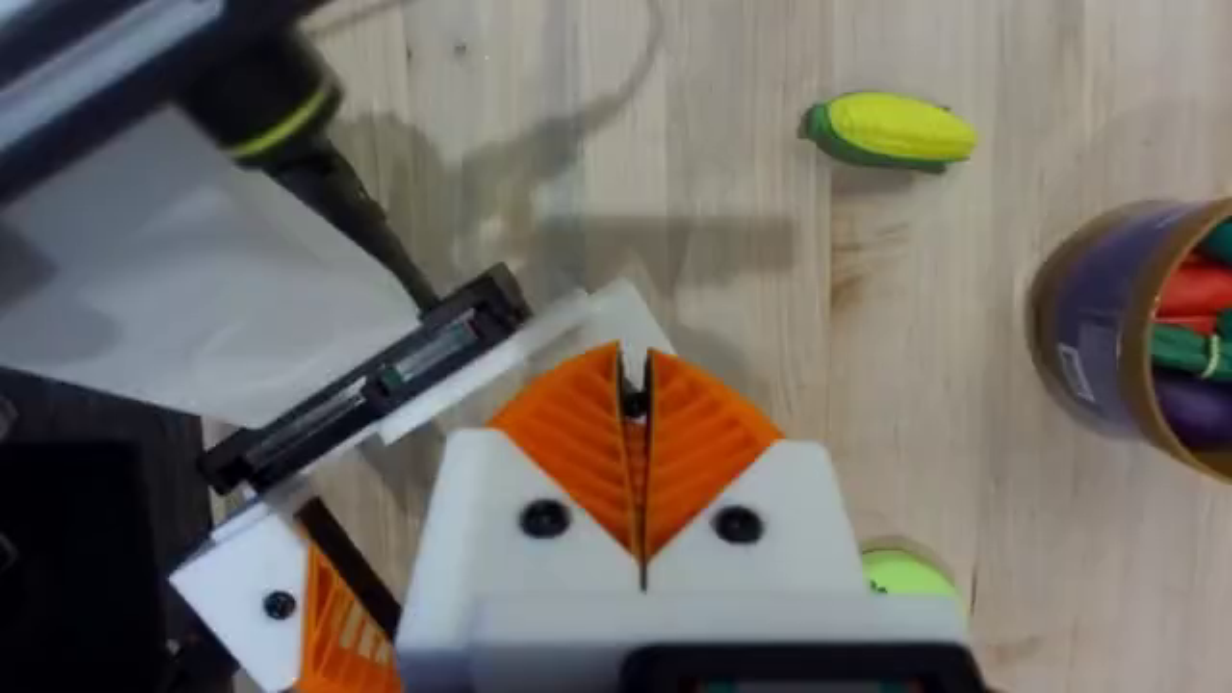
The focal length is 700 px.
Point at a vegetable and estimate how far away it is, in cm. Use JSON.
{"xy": [892, 131], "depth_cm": 36.2}
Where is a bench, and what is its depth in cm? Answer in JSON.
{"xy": [772, 330], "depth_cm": 40.4}
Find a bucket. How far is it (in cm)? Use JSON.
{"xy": [1136, 337], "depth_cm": 31.6}
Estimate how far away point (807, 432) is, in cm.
41.3
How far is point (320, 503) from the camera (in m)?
0.240
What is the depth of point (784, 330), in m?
0.404
